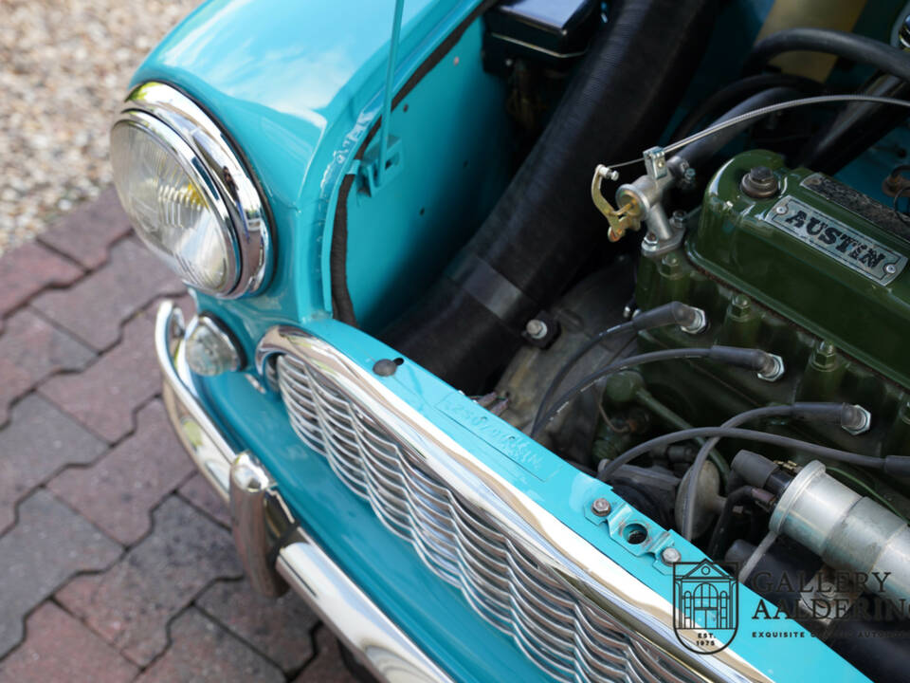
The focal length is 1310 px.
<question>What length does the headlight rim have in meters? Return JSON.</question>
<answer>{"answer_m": 0.178}</answer>
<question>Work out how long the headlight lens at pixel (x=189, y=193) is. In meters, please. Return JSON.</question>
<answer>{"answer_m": 0.182}</answer>
